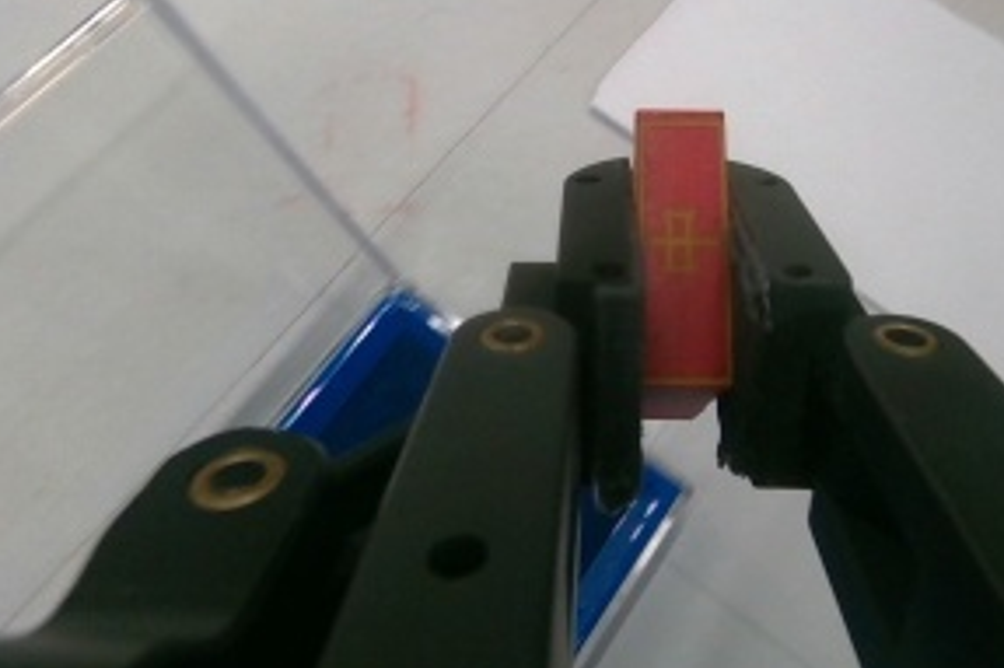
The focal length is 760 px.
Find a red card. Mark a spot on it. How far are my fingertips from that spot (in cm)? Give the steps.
Where the fingertips would meet: at (649, 264), depth ≈ 10.8 cm
Red card: at (680, 134), depth ≈ 10.4 cm
Forward = object depth − fingertip depth = 10.4 − 10.8 = -0.4 cm
Right of the fingertips ≈ 0.4 cm
Down from the fingertips ≈ -1.8 cm
Distance = √(forward² + right² + down²) = √((-0.4)² + 0.4² + (-1.8)²) = 1.9 cm
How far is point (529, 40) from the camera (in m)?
0.226
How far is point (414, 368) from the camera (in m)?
0.176
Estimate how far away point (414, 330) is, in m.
0.177
